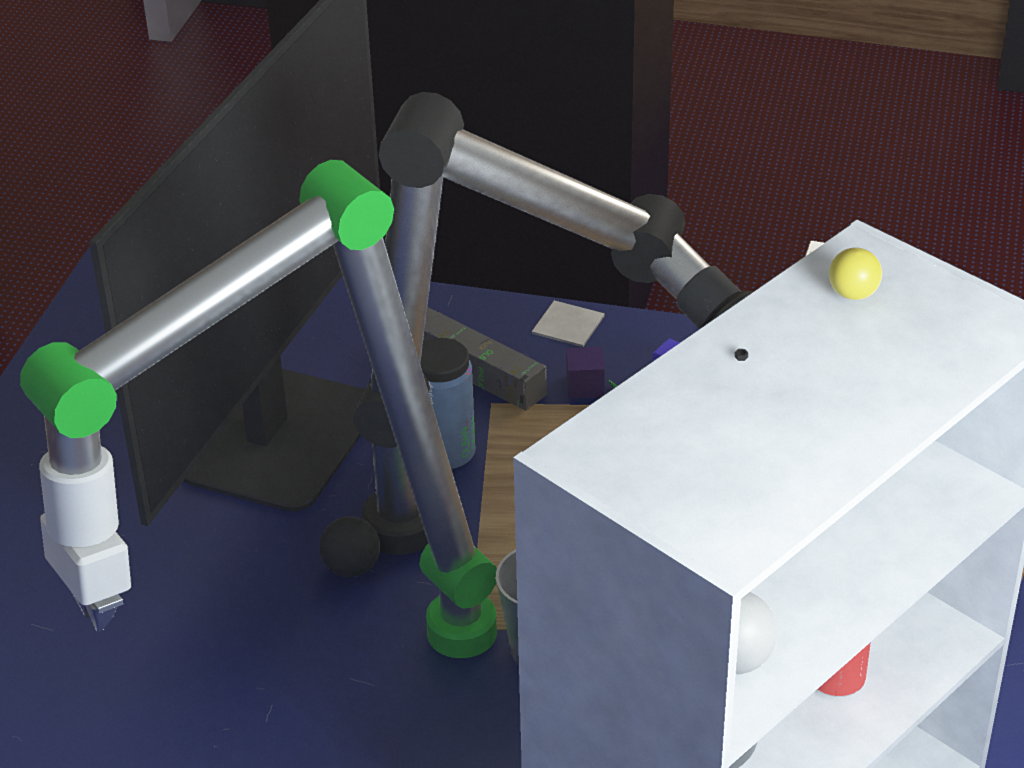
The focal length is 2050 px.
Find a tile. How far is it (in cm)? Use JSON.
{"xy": [568, 323], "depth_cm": 255.3}
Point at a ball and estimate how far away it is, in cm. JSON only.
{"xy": [349, 546], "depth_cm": 217.7}
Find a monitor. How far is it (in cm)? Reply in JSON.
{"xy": [206, 220], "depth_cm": 208.5}
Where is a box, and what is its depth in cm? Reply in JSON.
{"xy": [493, 362], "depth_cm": 243.0}
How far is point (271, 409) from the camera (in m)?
2.365
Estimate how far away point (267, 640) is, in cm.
215.0
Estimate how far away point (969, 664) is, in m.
1.851
